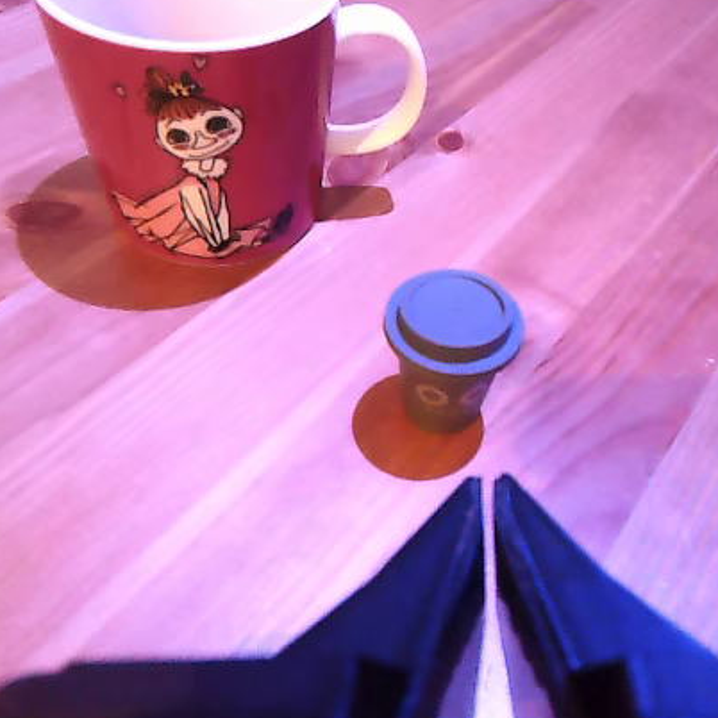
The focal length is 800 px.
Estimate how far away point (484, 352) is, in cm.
20.0
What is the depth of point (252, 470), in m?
0.214
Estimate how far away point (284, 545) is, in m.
0.201
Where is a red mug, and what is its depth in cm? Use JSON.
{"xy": [195, 22], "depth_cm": 26.8}
